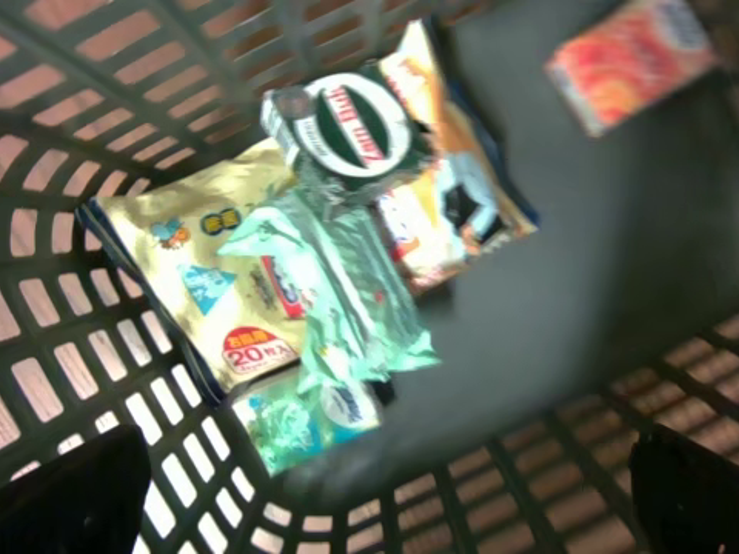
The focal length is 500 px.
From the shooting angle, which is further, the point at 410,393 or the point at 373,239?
the point at 410,393

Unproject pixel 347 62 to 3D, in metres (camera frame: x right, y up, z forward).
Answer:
(-0.011, 0.107, 0.248)

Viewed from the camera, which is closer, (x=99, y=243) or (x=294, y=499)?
(x=99, y=243)

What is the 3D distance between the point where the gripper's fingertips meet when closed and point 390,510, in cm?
22.3

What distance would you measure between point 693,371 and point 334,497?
225mm

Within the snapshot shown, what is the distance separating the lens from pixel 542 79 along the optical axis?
28.7 cm

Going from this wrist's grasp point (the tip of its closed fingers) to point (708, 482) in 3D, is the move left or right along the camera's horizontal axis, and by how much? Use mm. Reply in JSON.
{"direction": "right", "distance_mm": 48}

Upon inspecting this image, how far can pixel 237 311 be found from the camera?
264 millimetres

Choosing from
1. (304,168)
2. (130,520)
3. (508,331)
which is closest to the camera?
(130,520)

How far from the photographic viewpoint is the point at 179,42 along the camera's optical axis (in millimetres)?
177

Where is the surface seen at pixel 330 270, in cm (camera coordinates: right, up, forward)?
(-1.9, 0.3, 23.8)

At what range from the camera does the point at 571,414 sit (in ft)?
0.945

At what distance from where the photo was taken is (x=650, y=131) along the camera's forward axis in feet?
0.944

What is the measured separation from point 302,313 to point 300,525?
0.132 metres

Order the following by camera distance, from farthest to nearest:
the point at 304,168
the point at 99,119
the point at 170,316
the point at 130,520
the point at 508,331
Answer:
the point at 508,331
the point at 170,316
the point at 304,168
the point at 99,119
the point at 130,520

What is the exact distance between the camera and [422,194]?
0.865 feet

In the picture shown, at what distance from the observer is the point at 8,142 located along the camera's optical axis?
185mm

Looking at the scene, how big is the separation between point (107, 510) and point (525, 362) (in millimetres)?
261

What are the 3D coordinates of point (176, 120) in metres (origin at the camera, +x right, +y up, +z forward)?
(-0.089, 0.072, 0.233)

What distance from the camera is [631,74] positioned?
26.9 centimetres

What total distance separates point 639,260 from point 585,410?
9.6cm

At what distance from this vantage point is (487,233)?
27.5 cm

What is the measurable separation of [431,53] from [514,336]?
0.552ft

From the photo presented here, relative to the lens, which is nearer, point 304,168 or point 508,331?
point 304,168

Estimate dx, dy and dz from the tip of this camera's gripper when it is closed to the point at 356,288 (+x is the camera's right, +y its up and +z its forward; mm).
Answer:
(-8, 28, 144)

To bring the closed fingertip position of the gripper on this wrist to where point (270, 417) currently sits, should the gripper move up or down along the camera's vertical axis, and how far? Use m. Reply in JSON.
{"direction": "down", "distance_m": 0.046}

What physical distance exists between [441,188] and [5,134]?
186 millimetres
